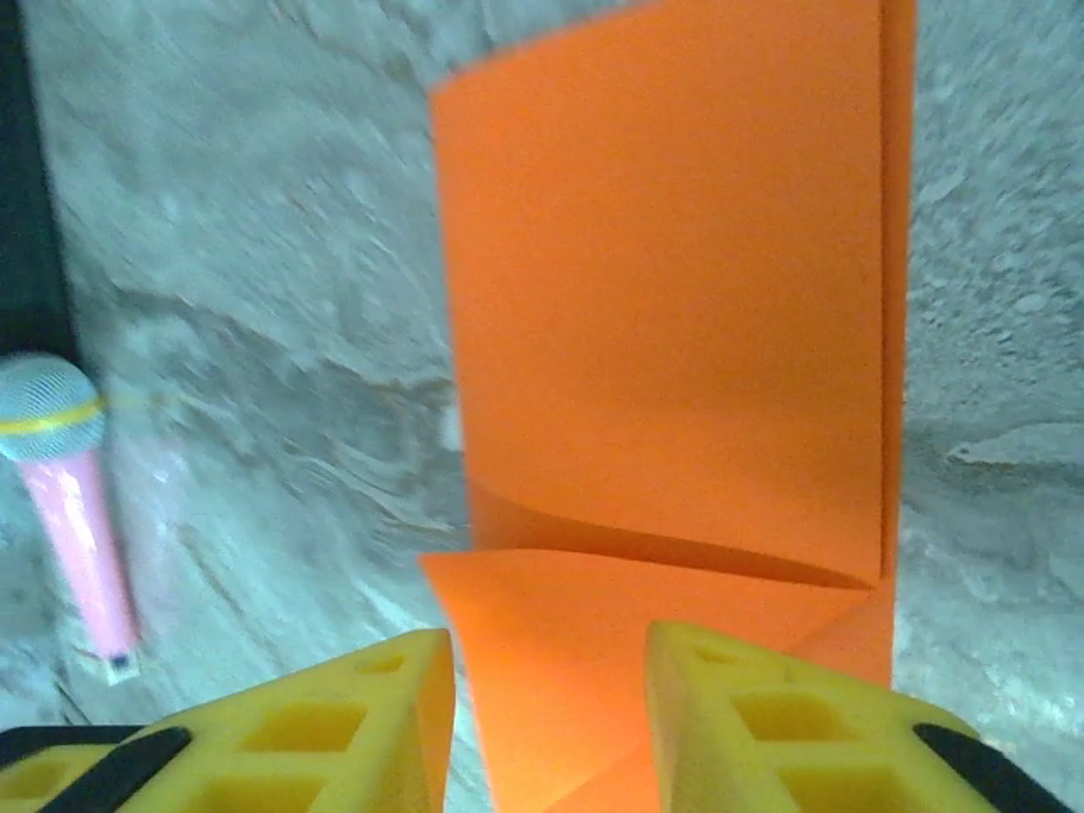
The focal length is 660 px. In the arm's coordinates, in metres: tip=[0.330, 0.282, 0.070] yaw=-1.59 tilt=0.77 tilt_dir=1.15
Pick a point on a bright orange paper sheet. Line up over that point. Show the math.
Bright orange paper sheet: at (671, 176)
Going straight down, the gripper lands at: (718, 552)
Gap right in the picture ≈ -0.009 m
Gap up in the picture ≈ 0.072 m
Picture right, in the arm's axes = (cos(yaw), sin(yaw)) = (cos(-1.59), sin(-1.59)) = (-0.019, -1.000)
Picture up, in the arm's axes = (-sin(yaw), cos(yaw)) = (1.000, -0.019)
Move = gap right · picture right + gap up · picture up = -0.009 · (-0.019, -1.000) + 0.072 · (1.000, -0.019) = (0.072, 0.008) m
Target = tip + move = (0.330, 0.282) + (0.072, 0.008) = (0.402, 0.290) m
Distance to move = √(0.072² + 0.008²) = 0.072 m
Lined up before the move (within 0.02 m)? 0.072 ≥ 0.02, so no
